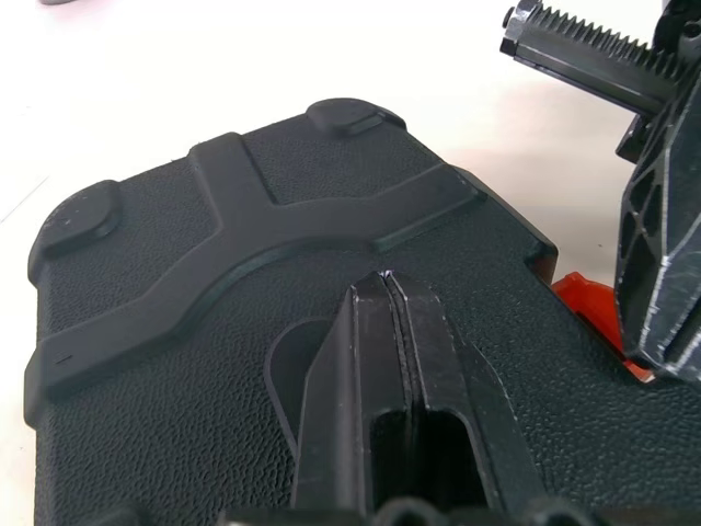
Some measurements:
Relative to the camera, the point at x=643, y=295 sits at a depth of 76 millimeters.
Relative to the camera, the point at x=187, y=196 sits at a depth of 140 millimeters.
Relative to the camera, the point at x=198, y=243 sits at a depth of 125 millimeters.
